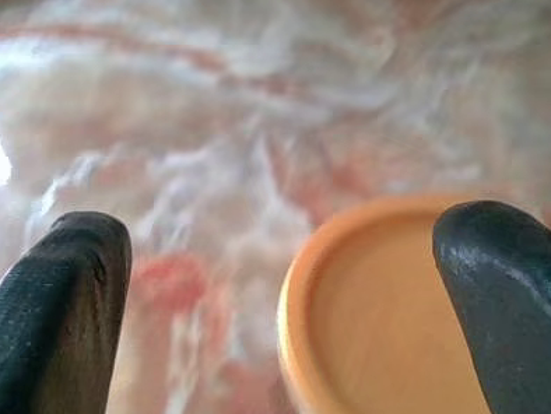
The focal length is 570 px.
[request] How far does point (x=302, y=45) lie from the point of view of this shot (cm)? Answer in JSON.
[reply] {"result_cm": 42}
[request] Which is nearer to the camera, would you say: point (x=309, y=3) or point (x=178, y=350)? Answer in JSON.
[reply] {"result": "point (x=178, y=350)"}
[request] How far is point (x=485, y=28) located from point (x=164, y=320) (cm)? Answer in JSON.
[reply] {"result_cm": 33}
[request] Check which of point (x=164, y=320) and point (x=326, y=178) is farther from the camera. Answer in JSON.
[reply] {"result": "point (x=326, y=178)"}
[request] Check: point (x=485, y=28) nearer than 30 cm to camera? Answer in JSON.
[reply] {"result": false}
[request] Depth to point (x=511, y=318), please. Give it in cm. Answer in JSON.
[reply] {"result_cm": 8}
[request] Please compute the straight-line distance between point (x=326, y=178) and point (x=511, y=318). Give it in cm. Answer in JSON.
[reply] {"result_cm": 26}
